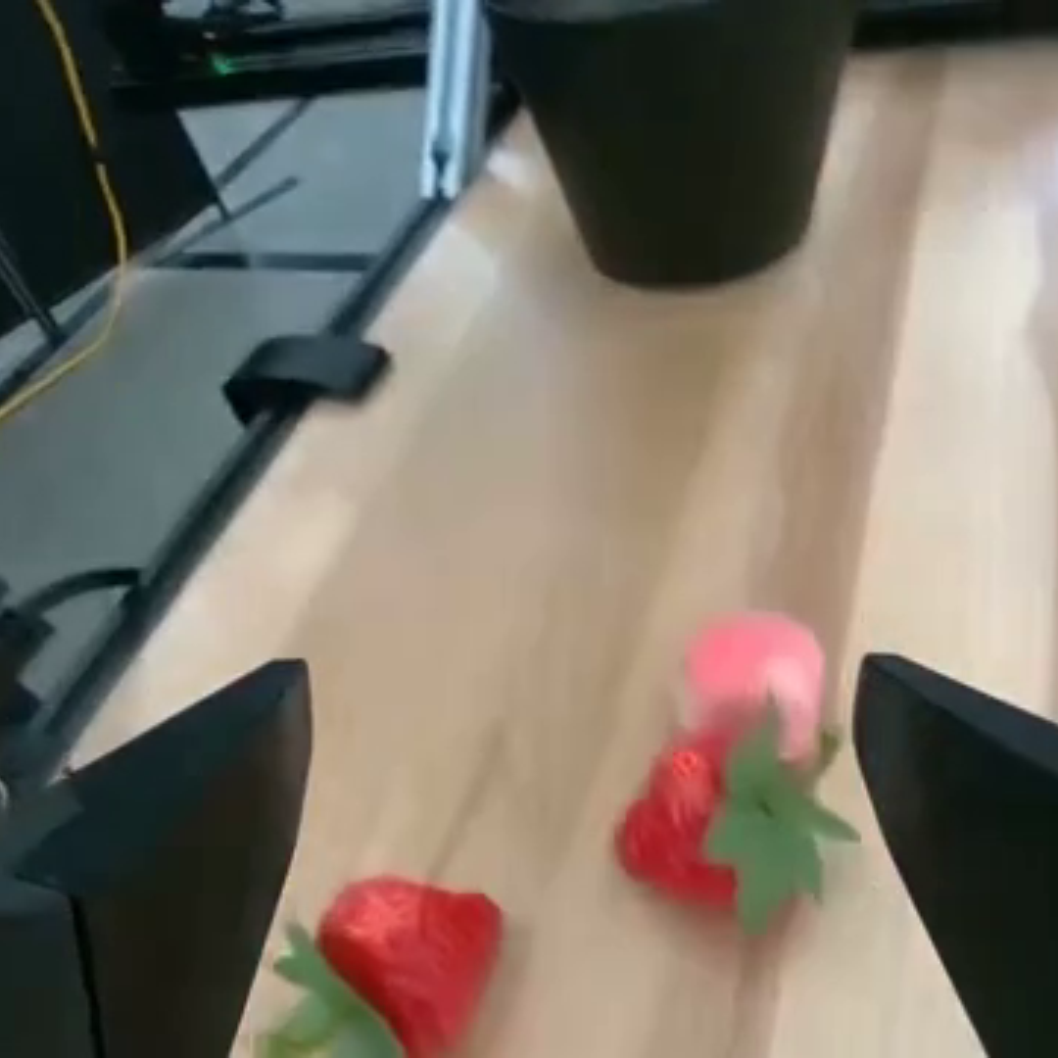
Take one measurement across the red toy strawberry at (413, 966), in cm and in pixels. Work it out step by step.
Real size ≈ 4.0 cm
Edge pixels: (277, 966), (492, 966)
Size in pixels = 492 - 277 = 215 px
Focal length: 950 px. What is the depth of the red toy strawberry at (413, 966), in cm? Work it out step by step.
Distance from the camera = focal length * real size / size in pixels = 950 * 4.0 / 215 = 17.7 cm
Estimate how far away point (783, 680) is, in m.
0.18
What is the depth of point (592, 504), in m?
0.26
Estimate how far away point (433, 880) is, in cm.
20.1
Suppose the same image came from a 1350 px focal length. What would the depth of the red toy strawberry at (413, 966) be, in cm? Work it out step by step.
Distance from the camera = focal length * real size / size in pixels = 1350 * 4.0 / 215 = 25.1 cm
